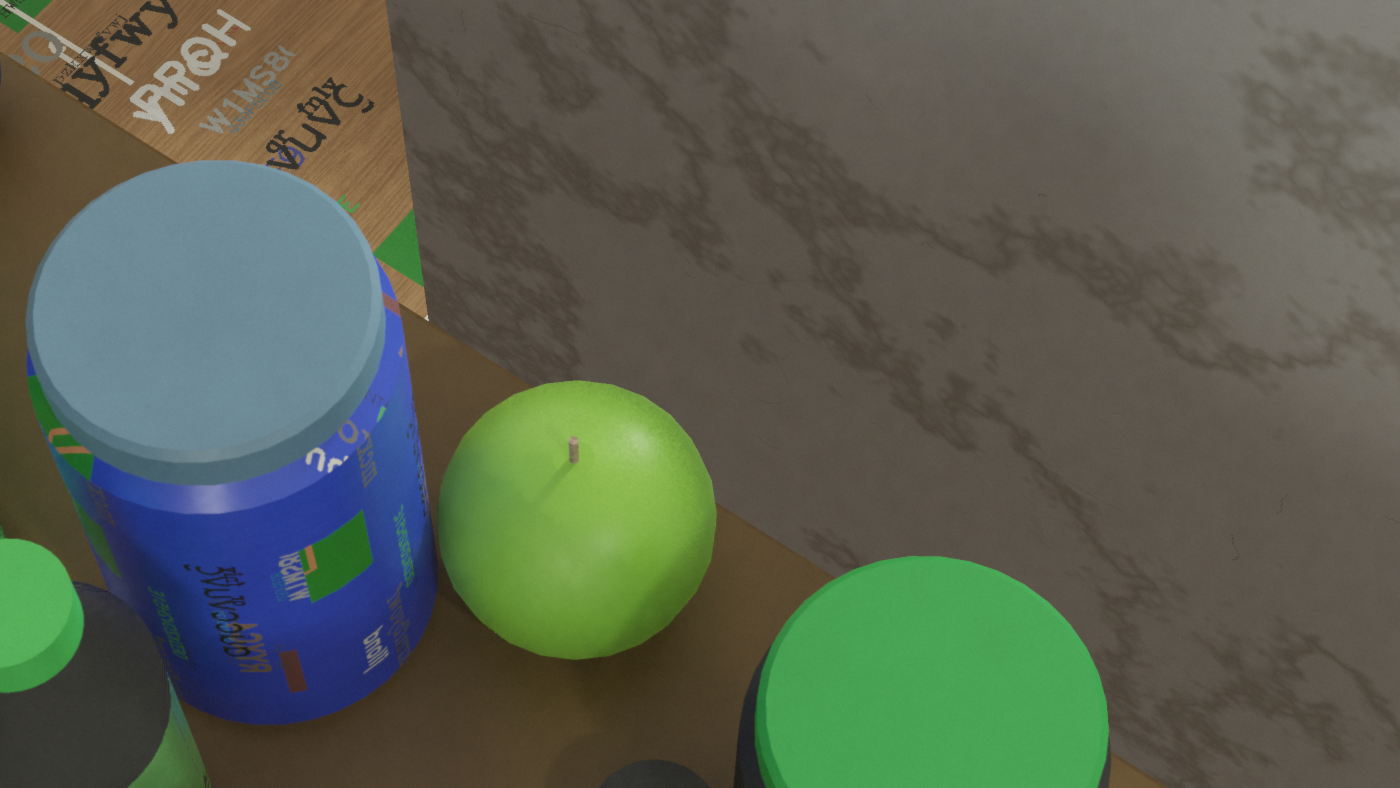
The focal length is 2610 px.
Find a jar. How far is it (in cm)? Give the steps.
Location: (239, 434)
Endpoints: (76, 510), (408, 372)
Size in pixels = √((408 − 76)² + (510 − 372)²) = 360 px
Actual size ≈ 8.4 cm
Depth = focal length × actual size / size in pixels = 2610 × 8.4 / 360 = 60.9 cm
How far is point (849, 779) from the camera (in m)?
0.581
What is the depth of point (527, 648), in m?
0.681
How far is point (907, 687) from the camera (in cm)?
59.2
